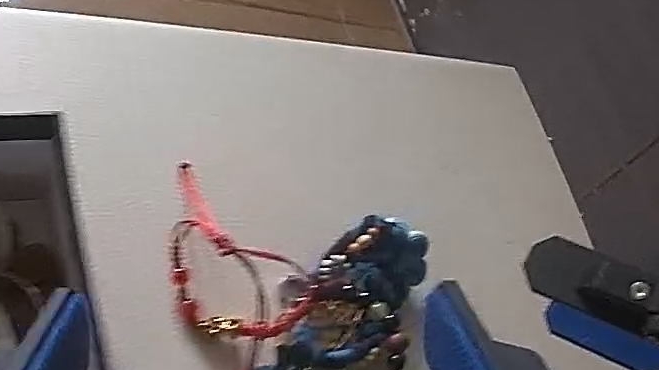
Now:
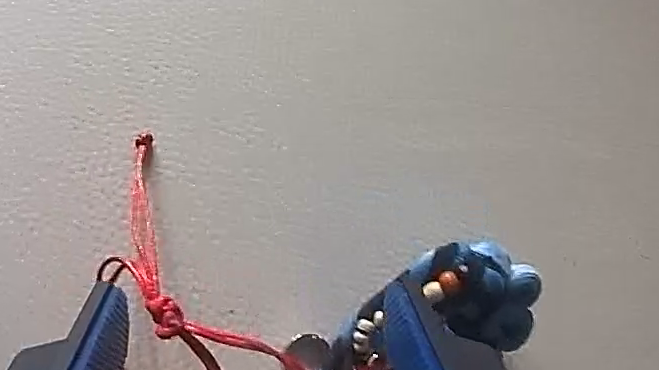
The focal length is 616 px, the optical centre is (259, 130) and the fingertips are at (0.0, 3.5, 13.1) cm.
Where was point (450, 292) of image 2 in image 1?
[372, 244]
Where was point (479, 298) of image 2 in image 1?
[390, 248]
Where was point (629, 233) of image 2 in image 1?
[489, 224]
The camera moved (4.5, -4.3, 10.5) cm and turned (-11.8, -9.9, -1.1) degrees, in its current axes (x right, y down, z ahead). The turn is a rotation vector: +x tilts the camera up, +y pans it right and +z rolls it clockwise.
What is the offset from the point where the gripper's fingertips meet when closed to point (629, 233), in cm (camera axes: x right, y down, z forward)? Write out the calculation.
In image 1: (489, 224)
Lens distortion: large, but it mostly cancels out here
With the camera's turn undone = (489, 224) rotated by (11.8, 9.9, 1.1) degrees = (616, 104)
Parallax in y = 104 - 233 = -129 px
Pixels from centre = 104 - 130 = -26 px
Depth = (focal length * move down - pixels from centre * move ahead) / parallax = (616 * (-4.3) - (-26) * 10.5) / (-129) = (-2648.8 - (-273)) / (-129) = -2375.8 / (-129) = 18.4 cm
Right of the camera ≈ 12.9 cm
Down from the camera ≈ 3.6 cm
Offset = (right, down, depth) - fingertips = (12.9, 3.6, 18.4) - (0.0, 3.5, 13.1) = (12.9, 0.1, 5.3) cm
Between the fingers? no
